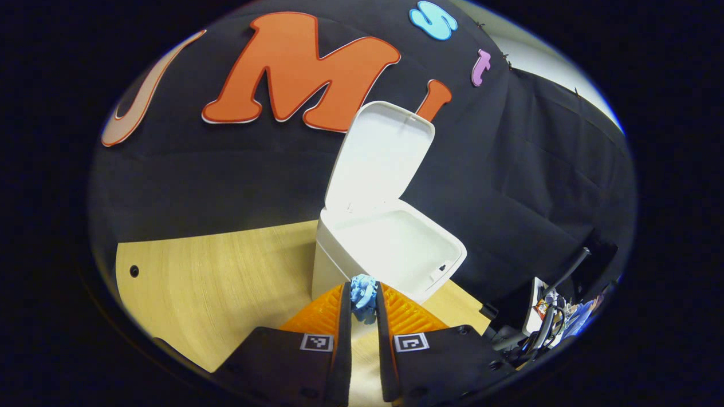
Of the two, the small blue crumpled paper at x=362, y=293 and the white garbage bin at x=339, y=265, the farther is the white garbage bin.
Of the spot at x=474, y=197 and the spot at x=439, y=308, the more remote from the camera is the spot at x=474, y=197.
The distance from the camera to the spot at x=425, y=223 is 34cm.
